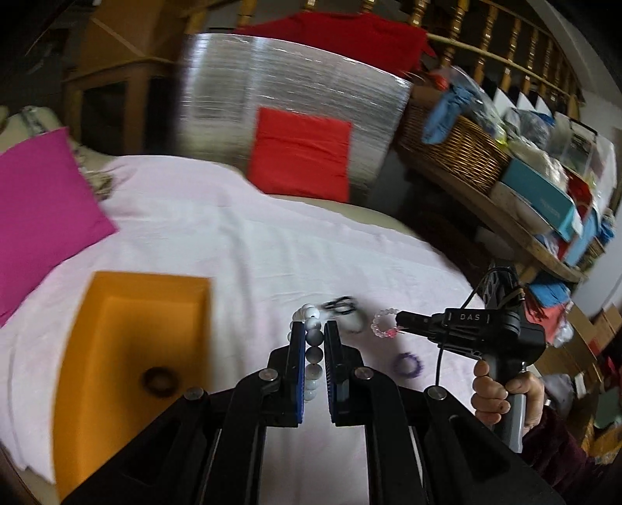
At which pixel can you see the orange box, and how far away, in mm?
(147, 299), 299 mm

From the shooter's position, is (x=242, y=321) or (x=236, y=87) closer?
(x=242, y=321)

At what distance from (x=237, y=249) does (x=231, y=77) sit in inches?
30.91

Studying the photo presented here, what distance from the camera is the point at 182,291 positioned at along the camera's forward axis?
0.303m

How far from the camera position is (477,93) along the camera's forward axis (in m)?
0.471

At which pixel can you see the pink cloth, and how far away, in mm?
[233,241], 478 mm

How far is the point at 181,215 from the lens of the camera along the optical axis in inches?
20.34

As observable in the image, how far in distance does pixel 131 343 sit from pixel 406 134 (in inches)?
41.30

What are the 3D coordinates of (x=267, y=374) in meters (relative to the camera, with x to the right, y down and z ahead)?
(-0.015, 0.038, 0.078)

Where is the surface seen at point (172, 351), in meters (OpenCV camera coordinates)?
(-0.179, 0.111, 0.261)

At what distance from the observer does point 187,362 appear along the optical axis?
258 millimetres

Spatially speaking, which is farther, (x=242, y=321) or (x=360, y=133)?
(x=360, y=133)

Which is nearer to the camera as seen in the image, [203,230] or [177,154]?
[203,230]

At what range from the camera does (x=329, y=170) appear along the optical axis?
861mm

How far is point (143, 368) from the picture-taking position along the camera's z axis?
0.227m

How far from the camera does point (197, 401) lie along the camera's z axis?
0.061m

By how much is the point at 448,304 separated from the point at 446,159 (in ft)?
1.640

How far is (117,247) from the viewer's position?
1.225ft

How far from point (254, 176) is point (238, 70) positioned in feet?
1.601
